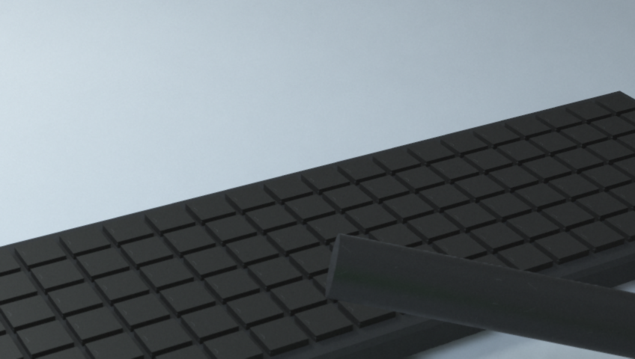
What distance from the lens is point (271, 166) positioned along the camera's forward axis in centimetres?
64.6

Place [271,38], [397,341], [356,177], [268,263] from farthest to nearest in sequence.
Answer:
[271,38], [356,177], [268,263], [397,341]

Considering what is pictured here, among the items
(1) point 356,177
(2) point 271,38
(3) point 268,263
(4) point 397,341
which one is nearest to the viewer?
(4) point 397,341

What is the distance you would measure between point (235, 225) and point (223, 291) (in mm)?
50

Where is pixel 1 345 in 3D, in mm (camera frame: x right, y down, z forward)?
(-113, 60, 485)

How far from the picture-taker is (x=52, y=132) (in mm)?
672

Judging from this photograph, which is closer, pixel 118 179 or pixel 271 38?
pixel 118 179

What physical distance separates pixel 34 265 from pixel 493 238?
18.7 centimetres

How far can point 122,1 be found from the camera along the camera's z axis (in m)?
0.830

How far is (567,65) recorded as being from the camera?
0.762 m

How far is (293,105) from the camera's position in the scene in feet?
2.319

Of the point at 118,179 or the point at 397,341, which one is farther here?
the point at 118,179

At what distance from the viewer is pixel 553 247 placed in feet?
1.819

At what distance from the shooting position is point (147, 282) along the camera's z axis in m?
0.528

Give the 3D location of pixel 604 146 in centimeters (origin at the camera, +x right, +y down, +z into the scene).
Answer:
(13.5, -1.5, 63.6)

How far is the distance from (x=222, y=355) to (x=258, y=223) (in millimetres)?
94

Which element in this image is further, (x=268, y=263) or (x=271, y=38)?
(x=271, y=38)

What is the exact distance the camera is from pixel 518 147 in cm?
63.3

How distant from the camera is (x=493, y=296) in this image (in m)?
0.441

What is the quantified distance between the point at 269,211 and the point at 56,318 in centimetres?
11.0

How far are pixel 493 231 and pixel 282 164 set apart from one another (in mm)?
126

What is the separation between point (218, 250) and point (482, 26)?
1.058 ft

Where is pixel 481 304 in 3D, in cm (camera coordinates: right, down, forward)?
(5.4, 4.1, 44.1)
